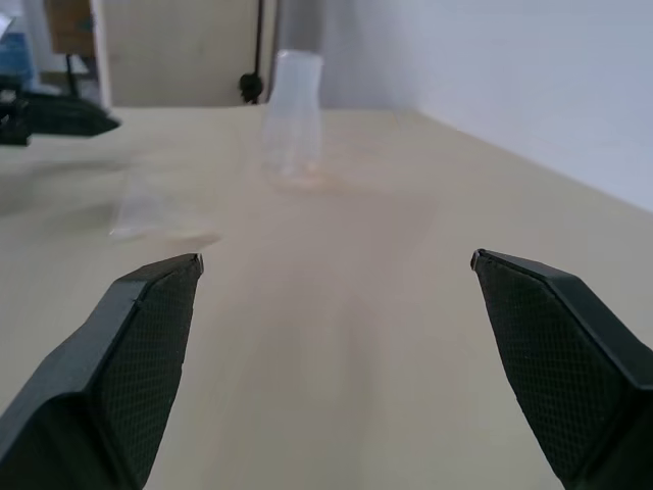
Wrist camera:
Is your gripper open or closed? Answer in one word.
Open

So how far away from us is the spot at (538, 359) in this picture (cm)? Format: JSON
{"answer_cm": 7.4}

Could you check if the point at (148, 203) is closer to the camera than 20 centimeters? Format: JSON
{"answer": false}

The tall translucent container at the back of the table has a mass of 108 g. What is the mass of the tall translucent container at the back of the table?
108 g

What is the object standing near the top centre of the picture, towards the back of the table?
It is a tall, translucent, colourless container.

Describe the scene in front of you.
A pale tabletop fills most of the view, with a plain light wall on the right. Towards the back stands a translucent, upright container, and another clear object sits on the table nearer the left. Two dark, textured gripper fingers show at the lower left and lower right, and another dark pointed object reaches in from the left edge.

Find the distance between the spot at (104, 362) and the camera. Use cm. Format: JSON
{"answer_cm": 5.8}

